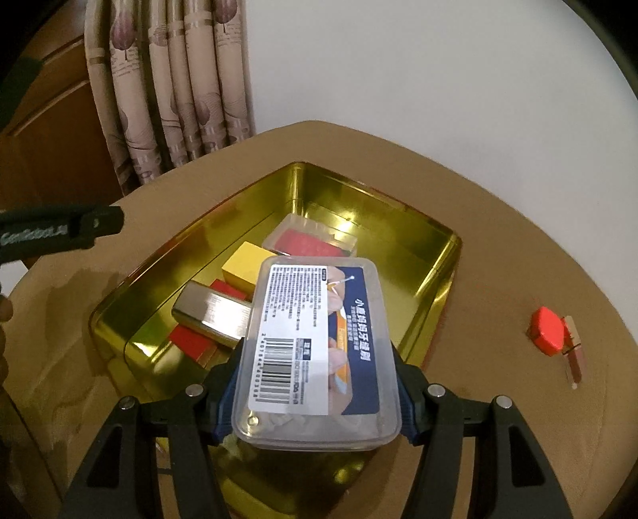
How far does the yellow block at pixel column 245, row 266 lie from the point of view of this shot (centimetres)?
The yellow block at pixel column 245, row 266 has a depth from the camera of 17.4 centimeters.
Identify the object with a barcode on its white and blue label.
It is a clear plastic box with a printed label.
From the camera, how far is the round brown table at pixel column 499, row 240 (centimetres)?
In this image, the depth of the round brown table at pixel column 499, row 240 is roughly 25.6 centimeters.
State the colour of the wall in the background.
White
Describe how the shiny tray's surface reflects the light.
With bright, glossy highlights
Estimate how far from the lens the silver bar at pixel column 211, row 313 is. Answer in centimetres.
From the lens, the silver bar at pixel column 211, row 313 is about 15.2 centimeters away.
